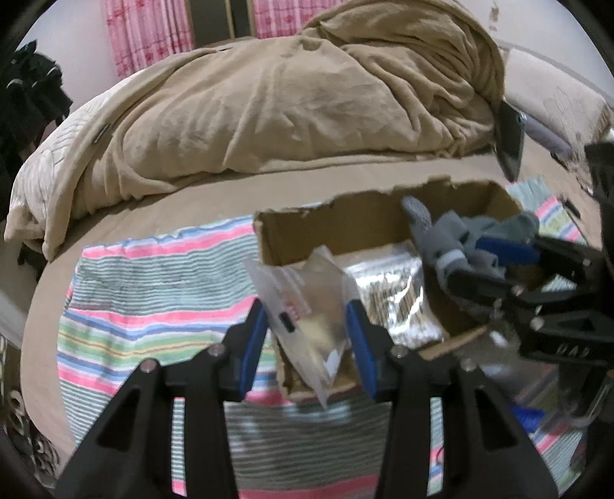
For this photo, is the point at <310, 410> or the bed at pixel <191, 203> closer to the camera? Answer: The point at <310, 410>.
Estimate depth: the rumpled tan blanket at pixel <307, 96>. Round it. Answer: 32cm.
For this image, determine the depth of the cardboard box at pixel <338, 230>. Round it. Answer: 20cm.
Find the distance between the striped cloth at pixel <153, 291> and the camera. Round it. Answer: 22cm.
